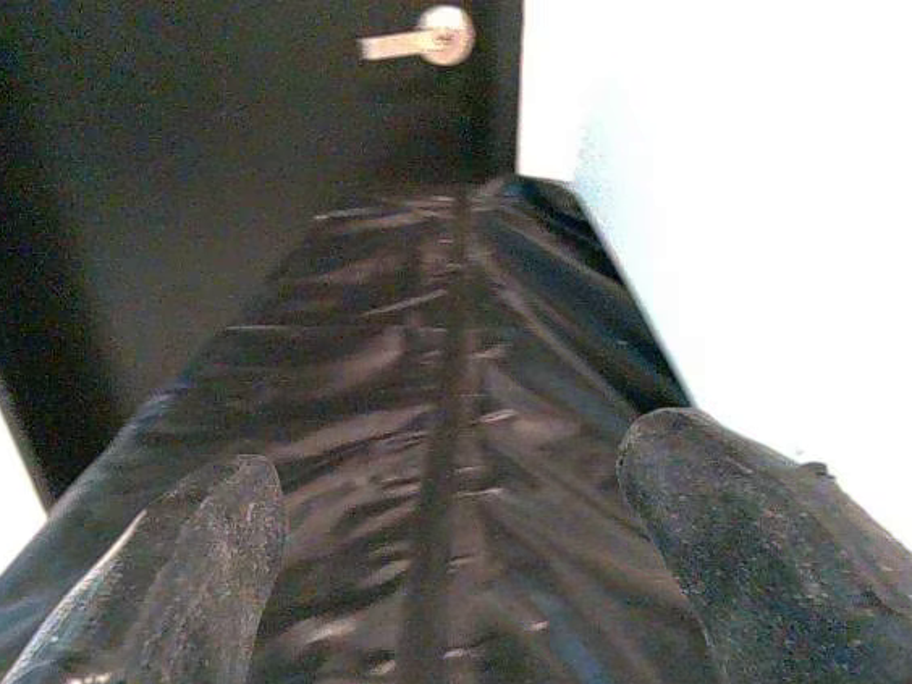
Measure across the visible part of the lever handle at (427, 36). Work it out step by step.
Physical size: about 12.3 cm
Endpoints: (374, 36), (474, 36)
Size in pixels = 474 - 374 = 100 px
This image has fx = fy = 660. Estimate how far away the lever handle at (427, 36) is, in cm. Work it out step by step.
Distance = focal length * physical size / size in pixels = 660 * 12.3 / 100 = 81.2 cm
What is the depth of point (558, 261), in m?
0.48
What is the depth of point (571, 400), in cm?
32.7
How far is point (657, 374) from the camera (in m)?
0.35
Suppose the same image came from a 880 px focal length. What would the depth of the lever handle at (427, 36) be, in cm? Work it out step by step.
Distance = focal length * physical size / size in pixels = 880 * 12.3 / 100 = 108.2 cm
